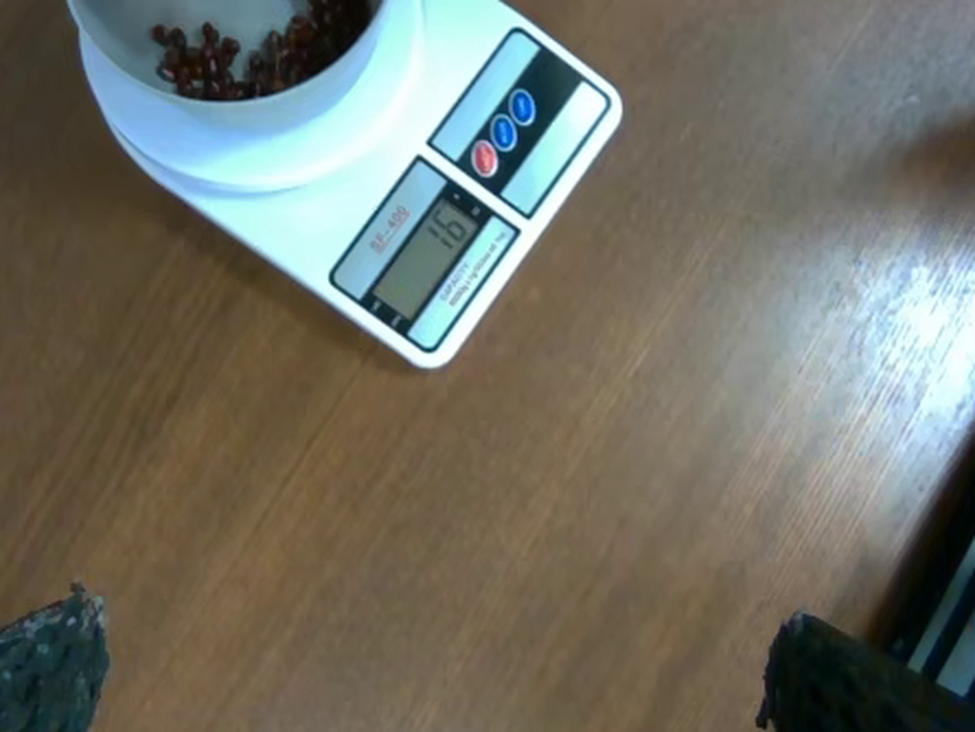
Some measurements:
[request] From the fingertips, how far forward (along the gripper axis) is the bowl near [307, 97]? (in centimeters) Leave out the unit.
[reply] 20.6
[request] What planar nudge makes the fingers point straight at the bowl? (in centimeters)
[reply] left 5.1; up 5.6
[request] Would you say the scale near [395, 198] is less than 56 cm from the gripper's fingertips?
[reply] yes
